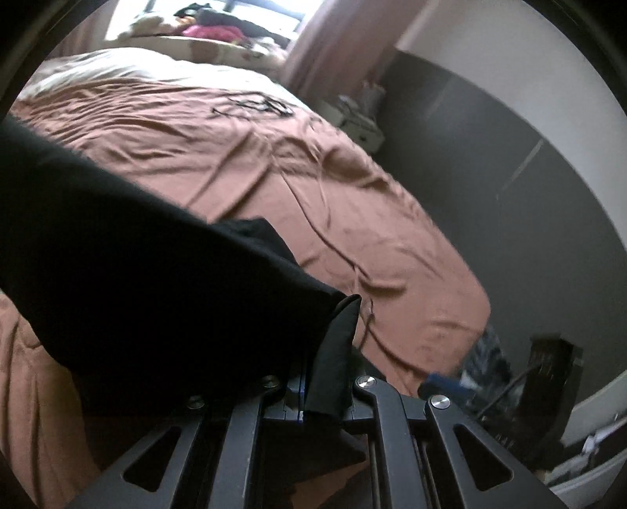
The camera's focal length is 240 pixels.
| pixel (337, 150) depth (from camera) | 574 millimeters |
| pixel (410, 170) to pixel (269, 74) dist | 1136 millimeters |
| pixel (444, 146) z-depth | 1212 millimeters |
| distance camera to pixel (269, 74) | 1145 millimeters |
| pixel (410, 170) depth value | 1452 millimeters |
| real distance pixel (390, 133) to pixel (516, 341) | 1641 millimeters |
